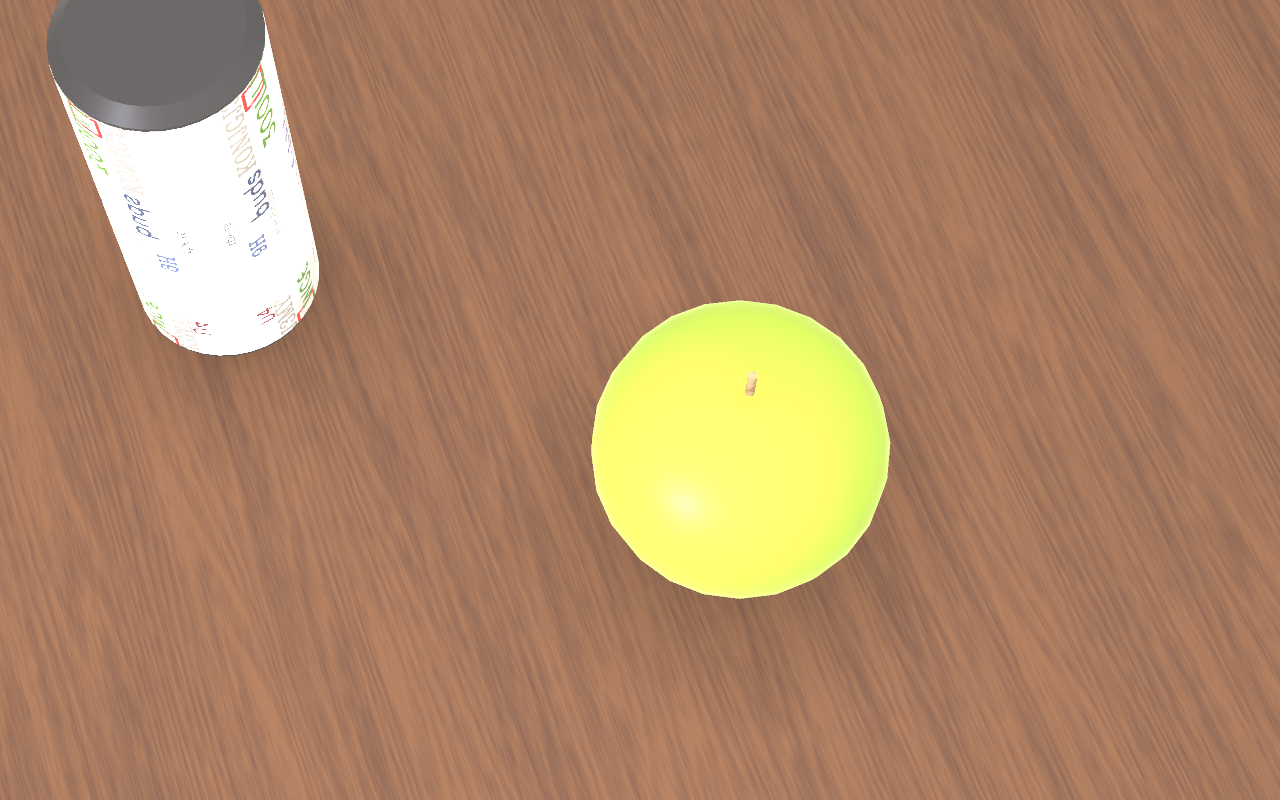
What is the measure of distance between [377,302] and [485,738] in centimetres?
13.7

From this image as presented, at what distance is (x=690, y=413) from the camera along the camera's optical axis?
569mm

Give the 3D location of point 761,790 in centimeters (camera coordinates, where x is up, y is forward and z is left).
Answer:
(-10.6, 60.2, -3.3)

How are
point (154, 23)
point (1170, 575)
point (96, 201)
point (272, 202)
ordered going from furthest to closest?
point (96, 201), point (1170, 575), point (272, 202), point (154, 23)

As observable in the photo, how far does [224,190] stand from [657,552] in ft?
0.477

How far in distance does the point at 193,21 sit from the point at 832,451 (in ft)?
0.630

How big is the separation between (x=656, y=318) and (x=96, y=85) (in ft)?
0.633

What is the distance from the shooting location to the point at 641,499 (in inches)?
22.69

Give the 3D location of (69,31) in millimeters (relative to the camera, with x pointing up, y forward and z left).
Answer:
(89, 538, 138)

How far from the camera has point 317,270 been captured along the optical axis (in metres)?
0.653

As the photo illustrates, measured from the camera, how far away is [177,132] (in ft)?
1.755

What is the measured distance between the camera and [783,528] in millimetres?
569

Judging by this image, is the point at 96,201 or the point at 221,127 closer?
the point at 221,127

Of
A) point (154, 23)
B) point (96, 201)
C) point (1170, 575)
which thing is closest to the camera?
point (154, 23)

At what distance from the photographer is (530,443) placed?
64.2 cm

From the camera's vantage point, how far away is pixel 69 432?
64.0 centimetres

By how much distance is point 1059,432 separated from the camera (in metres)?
0.648

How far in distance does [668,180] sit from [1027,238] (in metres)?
0.110

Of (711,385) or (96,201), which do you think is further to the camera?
(96,201)

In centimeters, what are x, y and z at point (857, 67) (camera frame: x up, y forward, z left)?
(10.4, 69.8, -6.8)

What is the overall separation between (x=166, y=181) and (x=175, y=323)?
0.086 metres

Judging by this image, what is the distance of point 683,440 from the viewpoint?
568 mm
